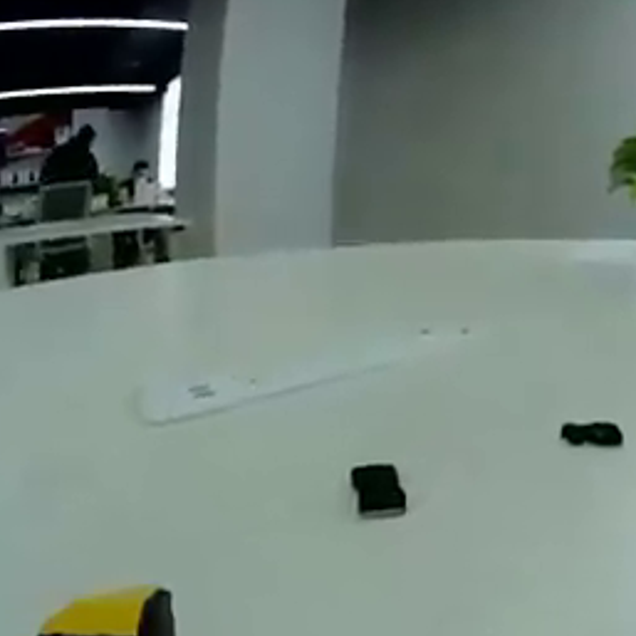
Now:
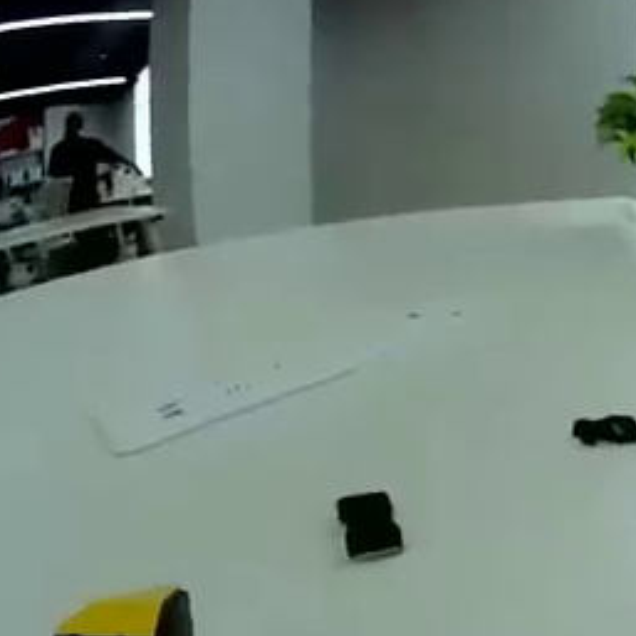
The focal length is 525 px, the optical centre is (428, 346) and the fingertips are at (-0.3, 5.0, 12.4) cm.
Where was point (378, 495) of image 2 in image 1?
[387, 467]
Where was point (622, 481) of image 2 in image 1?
[609, 481]
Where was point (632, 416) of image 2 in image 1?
[615, 424]
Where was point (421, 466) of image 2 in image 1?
[427, 453]
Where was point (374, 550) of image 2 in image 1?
[382, 509]
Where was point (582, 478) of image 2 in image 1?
[570, 472]
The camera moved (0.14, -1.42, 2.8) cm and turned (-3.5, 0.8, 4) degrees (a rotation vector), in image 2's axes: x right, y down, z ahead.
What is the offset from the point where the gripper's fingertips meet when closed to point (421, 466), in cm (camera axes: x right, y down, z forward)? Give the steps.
In image 1: (427, 453)
Lens distortion: small
Corrected for the turn = (427, 453) rotated by (3.5, -0.8, -4) degrees = (426, 420)
Disparity in y = 420 - 466 = -46 px
Pixels from centre = 420 - 346 = 74 px
Depth = (focal length · move down - pixels from centre · move ahead) / disparity = (525 · (-1.42) - 74 · 2.8) / (-46) = (-745.5 - 207.2) / (-46) = -952.7 / (-46) = 20.7 cm
Right of the camera = (x - centre x) · depth / focal length = (421 - 428) · 20.7 / 525 = -0.3 cm
Down from the camera = (y - centre y) · depth / focal length = (466 - 346) · 20.7 / 525 = 4.7 cm
Offset = (right, down, depth) - fingertips = (-0.3, 4.7, 20.7) - (-0.3, 5.0, 12.4) = (0.0, -0.3, 8.3) cm
Is that point where the fingertips would close? no
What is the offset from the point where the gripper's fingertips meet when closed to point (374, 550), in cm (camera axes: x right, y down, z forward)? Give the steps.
In image 1: (382, 509)
Lens distortion: small
Corrected for the turn = (382, 509) rotated by (3.5, -0.8, -4) degrees = (386, 478)
Disparity in y = 478 - 550 = -72 px
Pixels from centre = 478 - 346 = 132 px
Depth = (focal length · move down - pixels from centre · move ahead) / disparity = (525 · (-1.42) - 132 · 2.8) / (-72) = (-745.5 - 369.6) / (-72) = -1115.1 / (-72) = 15.5 cm
Right of the camera ≈ -1.7 cm
Down from the camera ≈ 6.4 cm
Offset = (right, down, depth) - fingertips = (-1.7, 6.4, 15.5) - (-0.3, 5.0, 12.4) = (-1.4, 1.4, 3.1) cm
Is that point where the fingertips would close? no
